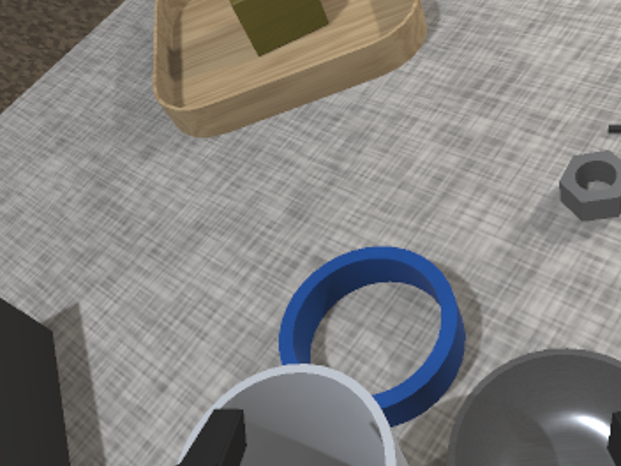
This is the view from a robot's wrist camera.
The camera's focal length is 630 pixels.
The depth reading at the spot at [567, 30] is sixteen inches.
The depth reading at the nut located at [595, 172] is thirteen inches.
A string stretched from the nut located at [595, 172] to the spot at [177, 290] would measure ten inches.
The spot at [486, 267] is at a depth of thirteen inches.
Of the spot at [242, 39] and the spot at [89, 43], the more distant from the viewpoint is the spot at [89, 43].
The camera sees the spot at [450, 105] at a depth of sixteen inches.
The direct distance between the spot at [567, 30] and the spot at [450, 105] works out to four inches.
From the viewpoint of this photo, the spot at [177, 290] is sixteen inches away.
